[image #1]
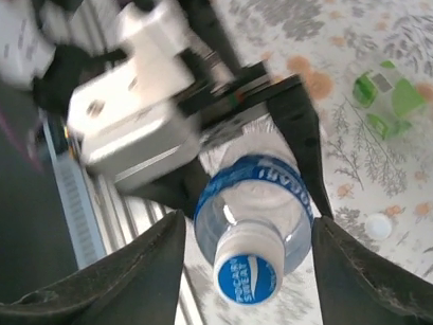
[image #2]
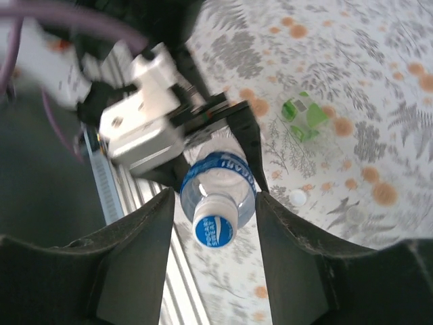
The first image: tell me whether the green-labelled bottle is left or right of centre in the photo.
Right.
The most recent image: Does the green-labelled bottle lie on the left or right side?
Right.
